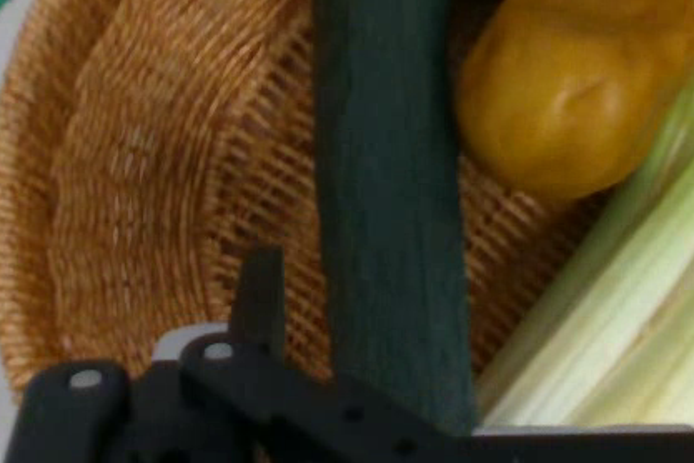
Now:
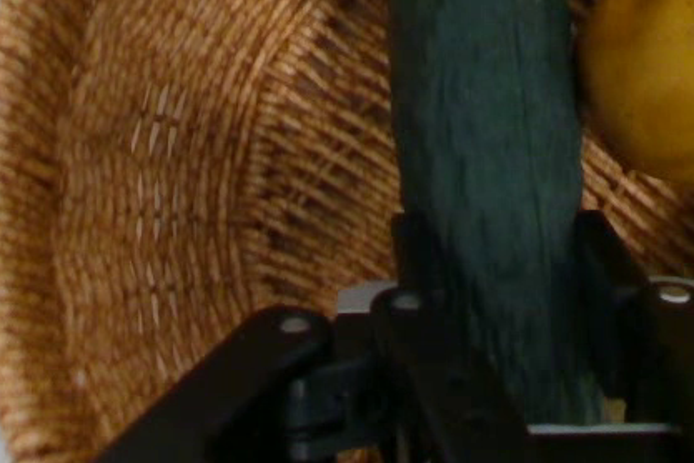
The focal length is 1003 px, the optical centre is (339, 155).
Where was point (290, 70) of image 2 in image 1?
[239, 113]
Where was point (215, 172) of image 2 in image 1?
[178, 192]
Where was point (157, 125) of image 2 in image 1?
[131, 155]
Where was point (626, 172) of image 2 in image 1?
[507, 194]
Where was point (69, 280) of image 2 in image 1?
[59, 269]
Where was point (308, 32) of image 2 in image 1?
[254, 83]
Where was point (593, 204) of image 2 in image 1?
[481, 220]
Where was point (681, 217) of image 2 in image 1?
[551, 231]
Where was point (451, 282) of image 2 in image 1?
[345, 268]
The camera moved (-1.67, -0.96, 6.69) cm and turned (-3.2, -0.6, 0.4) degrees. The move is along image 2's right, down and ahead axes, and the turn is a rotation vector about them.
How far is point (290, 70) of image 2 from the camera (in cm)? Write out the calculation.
Match in image 1: (239, 113)
Lens distortion: small
Without the rotation = (239, 113) rotated by (3.2, 0.6, -0.4) degrees = (249, 57)
Parallax in x = 249 − 290 = -41 px
Pixels from centre = 249 − 339 = -90 px
Depth = (focal length × move right − pixels from centre × move ahead) ÷ parallax = (1003 × (-1.67) − (-90) × 6.69) ÷ (-41) = (-1675.01 − (-602.1)) ÷ (-41) = -1072.91 ÷ (-41) = 26.2 cm
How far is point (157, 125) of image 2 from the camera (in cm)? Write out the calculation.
Match in image 1: (131, 155)
Lens distortion: small
Without the rotation = (131, 155) rotated by (3.2, 0.6, -0.4) degrees = (141, 100)
Parallax in y = 100 − 125 = -25 px
Pixels from centre = 100 − 155 = -55 px
Depth = (focal length × move down − pixels from centre × move ahead) ÷ parallax = (1003 × (-0.96) − (-55) × 6.69) ÷ (-25) = (-962.88 − (-367.95)) ÷ (-25) = -594.93 ÷ (-25) = 23.8 cm
